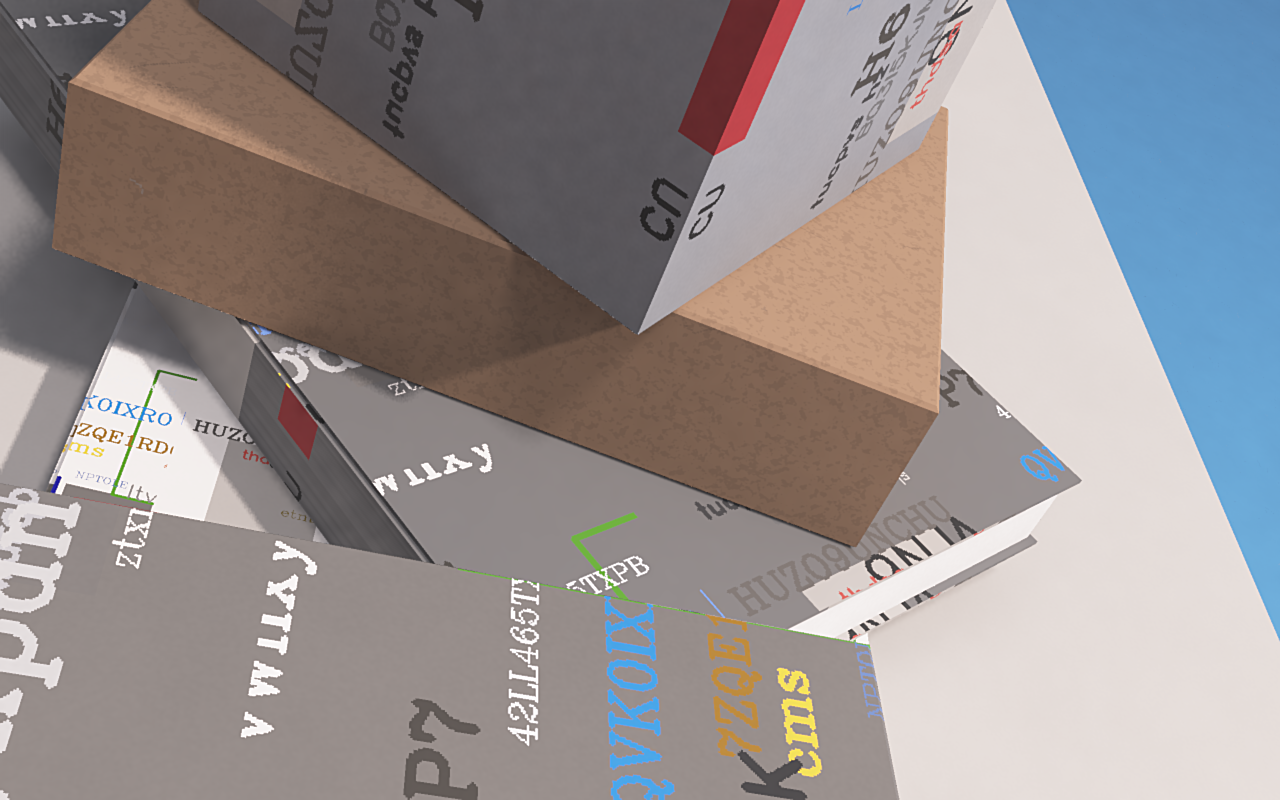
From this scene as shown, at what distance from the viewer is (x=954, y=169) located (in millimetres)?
494

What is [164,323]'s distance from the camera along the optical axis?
0.308 m

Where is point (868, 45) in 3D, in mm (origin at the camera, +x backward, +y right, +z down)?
(-262, 39, -60)

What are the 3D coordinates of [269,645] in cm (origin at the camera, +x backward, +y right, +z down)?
(-16.7, -4.0, 2.6)

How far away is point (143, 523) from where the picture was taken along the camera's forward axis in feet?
0.570

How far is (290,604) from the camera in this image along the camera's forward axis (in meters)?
0.172

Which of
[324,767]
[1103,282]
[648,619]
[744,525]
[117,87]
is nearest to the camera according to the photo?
[324,767]

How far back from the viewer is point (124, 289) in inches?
13.06

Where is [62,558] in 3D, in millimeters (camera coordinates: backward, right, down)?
(-167, -62, 17)

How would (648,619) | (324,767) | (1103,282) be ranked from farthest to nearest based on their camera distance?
(1103,282) → (648,619) → (324,767)

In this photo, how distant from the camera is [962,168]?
19.53 inches

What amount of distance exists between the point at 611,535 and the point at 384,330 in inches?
2.17

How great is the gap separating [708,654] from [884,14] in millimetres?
123

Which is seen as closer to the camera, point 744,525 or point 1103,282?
point 744,525

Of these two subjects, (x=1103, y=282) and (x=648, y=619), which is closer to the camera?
(x=648, y=619)

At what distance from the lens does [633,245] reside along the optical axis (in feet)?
0.816

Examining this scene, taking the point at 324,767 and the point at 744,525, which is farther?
the point at 744,525

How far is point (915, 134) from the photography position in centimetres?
32.6

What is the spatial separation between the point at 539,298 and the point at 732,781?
11.6cm

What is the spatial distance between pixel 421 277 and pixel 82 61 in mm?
109

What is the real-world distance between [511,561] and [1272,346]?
169.8 centimetres

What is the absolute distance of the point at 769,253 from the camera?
0.288m

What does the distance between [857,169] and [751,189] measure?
5.4 centimetres
